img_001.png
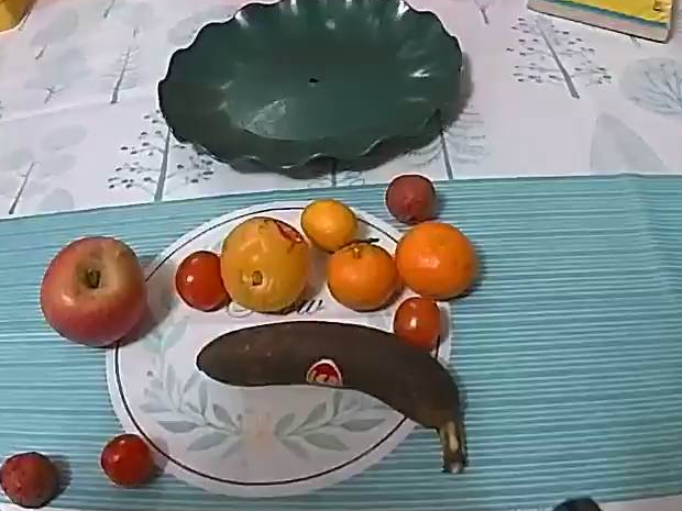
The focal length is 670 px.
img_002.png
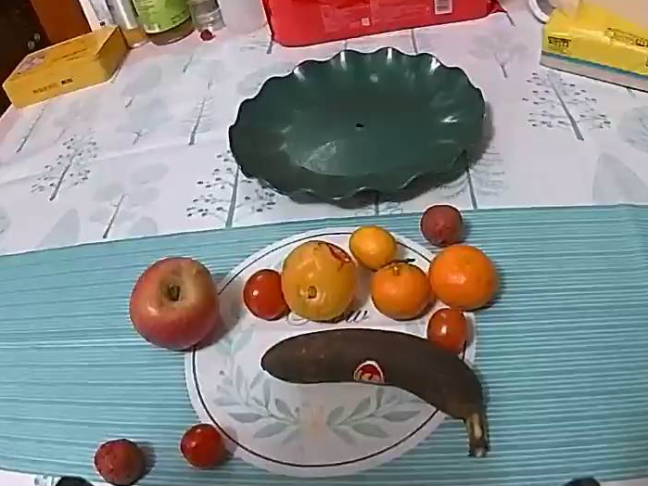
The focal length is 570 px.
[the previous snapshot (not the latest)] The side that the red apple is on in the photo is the left.
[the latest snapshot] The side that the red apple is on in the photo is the left.
